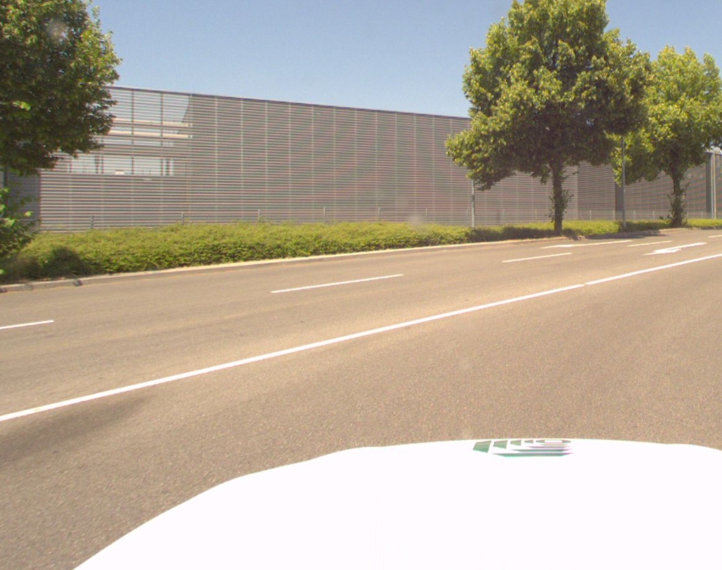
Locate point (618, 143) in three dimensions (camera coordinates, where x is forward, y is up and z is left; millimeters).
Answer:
(24152, 5995, -11149)

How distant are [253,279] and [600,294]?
6.89 m

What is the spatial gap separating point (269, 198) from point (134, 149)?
22.0ft

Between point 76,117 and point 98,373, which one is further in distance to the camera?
point 76,117

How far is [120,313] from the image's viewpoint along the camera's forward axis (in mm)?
9760

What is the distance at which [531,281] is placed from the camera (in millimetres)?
11167

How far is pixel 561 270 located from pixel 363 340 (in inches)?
278

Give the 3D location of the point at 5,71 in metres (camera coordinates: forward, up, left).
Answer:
(12.90, 4.01, 6.37)

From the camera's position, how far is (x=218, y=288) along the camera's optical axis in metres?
12.0

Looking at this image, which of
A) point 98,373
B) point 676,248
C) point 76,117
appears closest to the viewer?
point 98,373

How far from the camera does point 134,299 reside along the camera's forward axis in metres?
11.0

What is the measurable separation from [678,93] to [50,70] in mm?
24691

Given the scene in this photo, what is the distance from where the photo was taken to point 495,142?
69.9 ft

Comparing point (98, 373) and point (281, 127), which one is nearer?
point (98, 373)

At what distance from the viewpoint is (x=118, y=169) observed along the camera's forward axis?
32.9 m

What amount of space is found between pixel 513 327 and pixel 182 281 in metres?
7.78

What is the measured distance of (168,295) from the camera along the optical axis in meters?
11.5

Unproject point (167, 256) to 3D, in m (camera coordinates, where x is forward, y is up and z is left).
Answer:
(18.62, 0.86, 5.04)

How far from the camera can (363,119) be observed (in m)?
36.2

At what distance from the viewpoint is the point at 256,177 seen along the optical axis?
34787 mm

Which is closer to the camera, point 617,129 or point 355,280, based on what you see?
point 355,280

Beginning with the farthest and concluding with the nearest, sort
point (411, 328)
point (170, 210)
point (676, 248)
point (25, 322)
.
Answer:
point (170, 210) > point (676, 248) > point (25, 322) > point (411, 328)

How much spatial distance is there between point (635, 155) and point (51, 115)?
22823 mm
